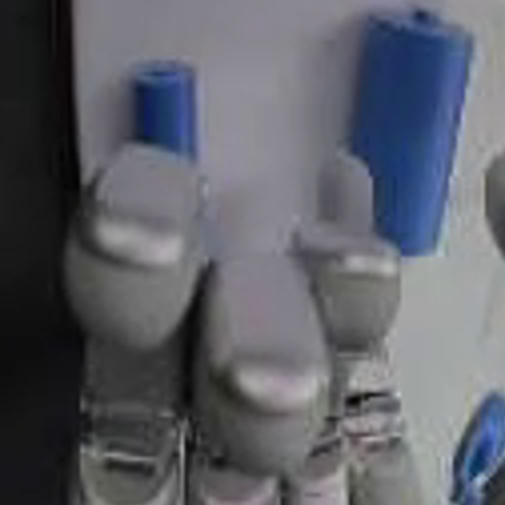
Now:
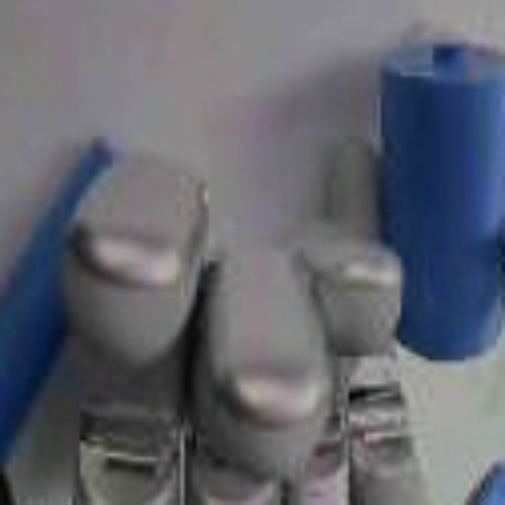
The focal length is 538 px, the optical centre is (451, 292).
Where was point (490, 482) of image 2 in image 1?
[487, 410]
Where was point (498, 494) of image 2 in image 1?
[495, 421]
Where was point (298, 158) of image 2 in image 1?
[325, 101]
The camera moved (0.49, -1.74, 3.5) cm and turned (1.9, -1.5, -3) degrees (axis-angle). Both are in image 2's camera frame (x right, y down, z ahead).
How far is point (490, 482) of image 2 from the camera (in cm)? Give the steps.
In image 1: (487, 410)
Lens distortion: too large to triangulate
Estimated depth: about 32.7 cm
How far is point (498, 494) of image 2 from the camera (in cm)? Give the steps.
In image 1: (495, 421)
Lens distortion: too large to triangulate
Estimated depth: about 33.1 cm
